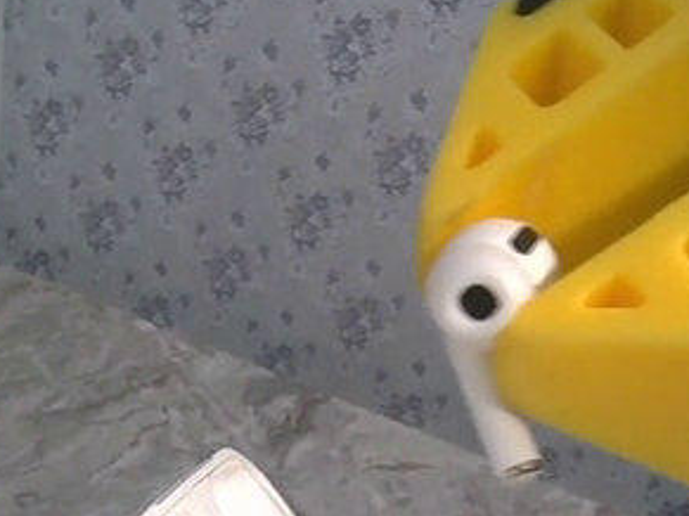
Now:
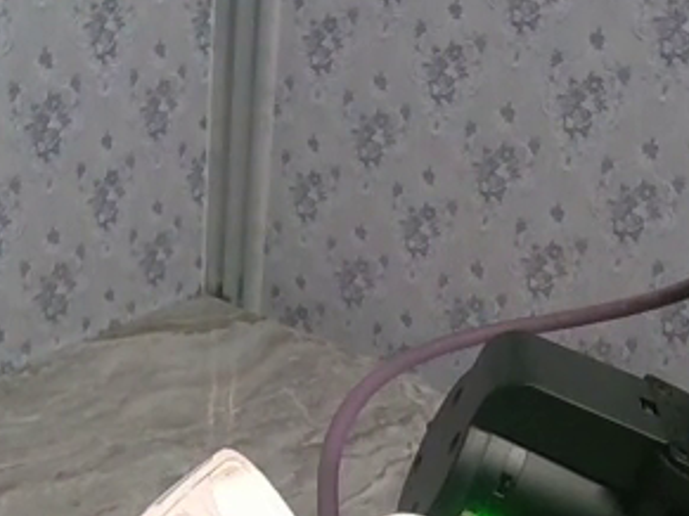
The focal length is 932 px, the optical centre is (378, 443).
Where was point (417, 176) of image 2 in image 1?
[172, 112]
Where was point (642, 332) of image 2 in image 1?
[409, 289]
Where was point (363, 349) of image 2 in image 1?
[113, 300]
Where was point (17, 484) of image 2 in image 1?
out of view
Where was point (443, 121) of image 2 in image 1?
[200, 53]
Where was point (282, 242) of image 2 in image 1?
[18, 177]
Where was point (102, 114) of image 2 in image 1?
out of view
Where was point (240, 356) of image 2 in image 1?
out of view
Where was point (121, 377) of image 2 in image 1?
out of view
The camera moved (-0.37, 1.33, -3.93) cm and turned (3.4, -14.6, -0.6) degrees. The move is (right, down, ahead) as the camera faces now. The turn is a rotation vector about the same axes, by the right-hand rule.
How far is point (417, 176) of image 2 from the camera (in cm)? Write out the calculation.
Same point in image 1: (172, 112)
Lens distortion: small
Without the rotation = (172, 112) rotated by (-3.4, 14.6, 0.6) degrees = (417, 179)
Shift in y = 179 - 176 = 3 px, too small to triangulate
Depth ≈ 79.7 cm
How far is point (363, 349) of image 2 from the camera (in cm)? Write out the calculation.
Same point in image 1: (113, 300)
Lens distortion: small
Without the rotation = (113, 300) rotated by (-3.4, 14.6, 0.6) degrees = (359, 359)
Shift in y = 359 - 349 = 10 px
Pixels from centre = 359 - 443 = -84 px
Depth = (focal length × move down - pixels from centre × move ahead) / shift = (932 × 1.33 - (-84) × (-3.93)) / 10 = (1239.56 - 330.12) / 10 = 909.44 / 10 = 90.9 cm
